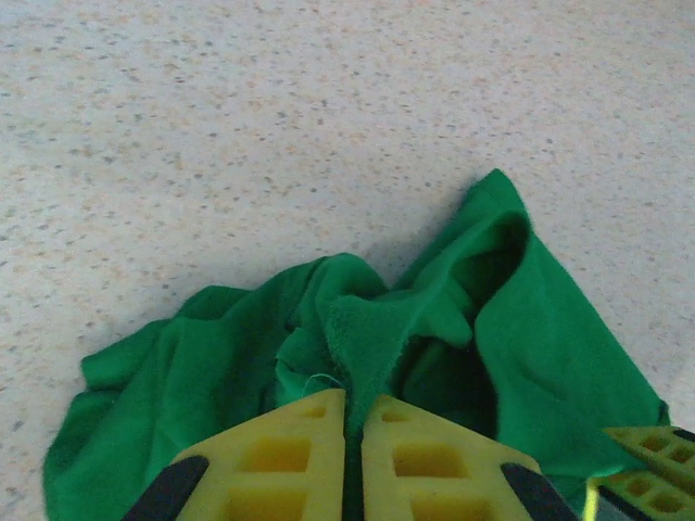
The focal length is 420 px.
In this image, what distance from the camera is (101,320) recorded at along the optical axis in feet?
0.640

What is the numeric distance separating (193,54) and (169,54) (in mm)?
12

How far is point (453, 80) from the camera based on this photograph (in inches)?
10.88

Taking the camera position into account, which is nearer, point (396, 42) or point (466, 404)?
point (466, 404)

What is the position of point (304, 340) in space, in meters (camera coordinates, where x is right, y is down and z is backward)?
(-0.018, 0.034, -0.180)

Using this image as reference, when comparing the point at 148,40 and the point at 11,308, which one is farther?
the point at 148,40

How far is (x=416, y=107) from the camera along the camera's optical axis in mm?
265

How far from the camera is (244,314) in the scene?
19.9cm

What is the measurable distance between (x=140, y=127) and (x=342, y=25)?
13.2 cm

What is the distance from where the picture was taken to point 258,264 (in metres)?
0.223

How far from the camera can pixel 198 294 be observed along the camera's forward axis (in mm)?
208

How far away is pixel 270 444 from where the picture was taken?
7.1 cm

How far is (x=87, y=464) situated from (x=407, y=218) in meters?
0.199

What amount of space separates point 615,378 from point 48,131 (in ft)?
1.140

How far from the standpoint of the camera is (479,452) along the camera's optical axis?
0.065 meters

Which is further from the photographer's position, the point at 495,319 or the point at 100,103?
the point at 495,319

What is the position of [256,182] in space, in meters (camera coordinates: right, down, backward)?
(-0.048, -0.041, -0.226)

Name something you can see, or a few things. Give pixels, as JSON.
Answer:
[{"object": "green cloth", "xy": [375, 327]}]
